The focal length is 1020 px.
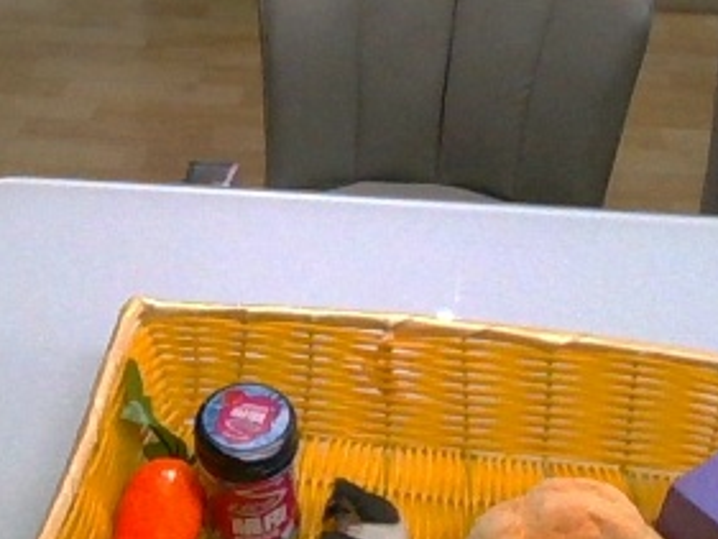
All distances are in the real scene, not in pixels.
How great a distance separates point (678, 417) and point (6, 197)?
0.53m

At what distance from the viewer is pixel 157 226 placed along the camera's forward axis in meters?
0.78

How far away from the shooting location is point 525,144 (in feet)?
3.58

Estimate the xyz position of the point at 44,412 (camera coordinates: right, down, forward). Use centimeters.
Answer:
(-18.7, 8.5, 59.7)

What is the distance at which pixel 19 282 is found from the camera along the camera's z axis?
711 millimetres

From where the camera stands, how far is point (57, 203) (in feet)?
2.64

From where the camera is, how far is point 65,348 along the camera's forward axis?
64.8cm

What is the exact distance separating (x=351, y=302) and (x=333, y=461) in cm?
17.5

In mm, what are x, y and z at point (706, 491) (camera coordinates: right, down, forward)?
(154, 99, 470)

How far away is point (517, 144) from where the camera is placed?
109.6 cm

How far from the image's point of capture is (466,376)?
557 millimetres

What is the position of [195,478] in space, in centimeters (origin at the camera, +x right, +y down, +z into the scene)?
(-7.8, 9.9, 48.3)

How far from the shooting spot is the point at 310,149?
110.7 centimetres

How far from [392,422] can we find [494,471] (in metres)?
0.06

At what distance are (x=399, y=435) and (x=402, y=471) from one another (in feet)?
0.07

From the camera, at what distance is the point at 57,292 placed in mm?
701

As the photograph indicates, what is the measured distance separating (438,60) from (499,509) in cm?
69.3

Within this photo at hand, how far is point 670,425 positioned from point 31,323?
0.40 meters
